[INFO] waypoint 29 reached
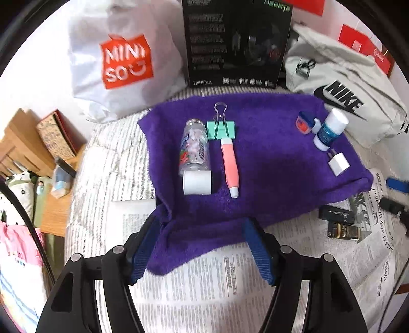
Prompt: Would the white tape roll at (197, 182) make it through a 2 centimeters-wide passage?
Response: Nope

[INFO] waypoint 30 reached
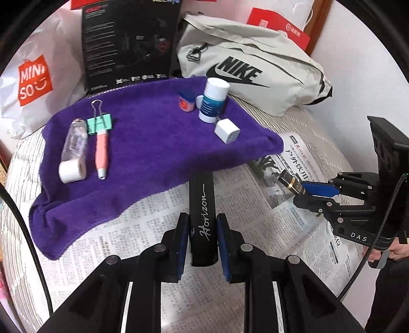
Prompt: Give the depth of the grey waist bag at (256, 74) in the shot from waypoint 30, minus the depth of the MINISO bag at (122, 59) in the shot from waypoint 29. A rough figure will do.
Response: 11 centimeters

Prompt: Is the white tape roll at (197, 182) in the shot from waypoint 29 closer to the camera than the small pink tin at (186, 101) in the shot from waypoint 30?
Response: Yep

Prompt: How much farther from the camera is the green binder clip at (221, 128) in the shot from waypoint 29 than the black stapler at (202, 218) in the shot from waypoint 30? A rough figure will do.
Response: 11 centimeters

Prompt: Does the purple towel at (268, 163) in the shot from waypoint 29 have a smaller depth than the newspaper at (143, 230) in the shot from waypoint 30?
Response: Nope

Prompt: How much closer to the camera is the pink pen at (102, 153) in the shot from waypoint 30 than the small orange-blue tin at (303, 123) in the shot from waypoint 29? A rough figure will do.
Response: 4 centimeters

